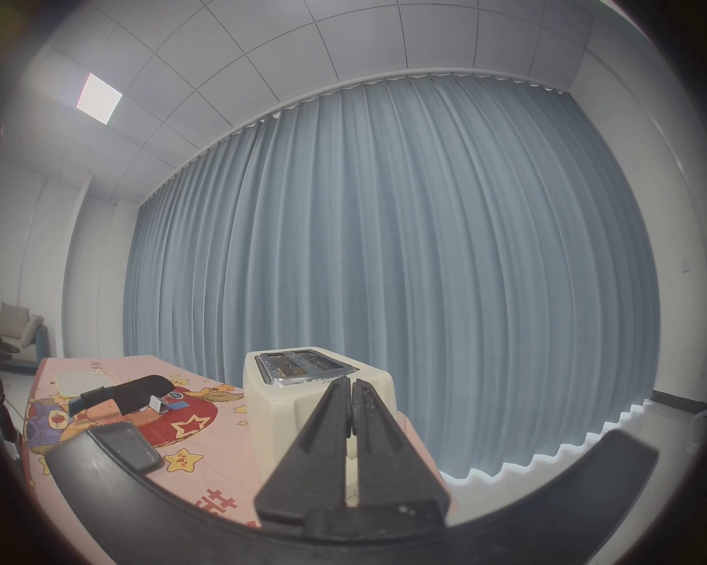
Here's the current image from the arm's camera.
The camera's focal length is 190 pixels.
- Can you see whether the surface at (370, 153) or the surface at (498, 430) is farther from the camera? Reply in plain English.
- The surface at (370, 153), I'd say.
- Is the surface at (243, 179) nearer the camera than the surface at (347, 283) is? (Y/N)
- N.
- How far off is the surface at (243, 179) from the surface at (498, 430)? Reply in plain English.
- approx 2307 mm
